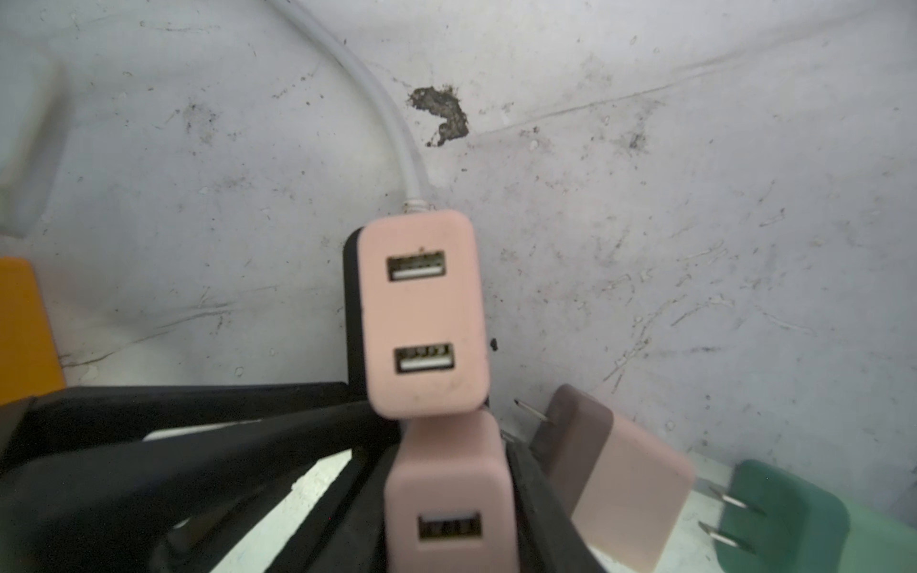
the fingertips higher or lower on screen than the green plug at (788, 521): Higher
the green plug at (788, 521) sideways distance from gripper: Right: 11.2 centimeters
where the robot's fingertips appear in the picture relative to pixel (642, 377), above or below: Below
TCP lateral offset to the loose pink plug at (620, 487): Right: 5.7 centimeters
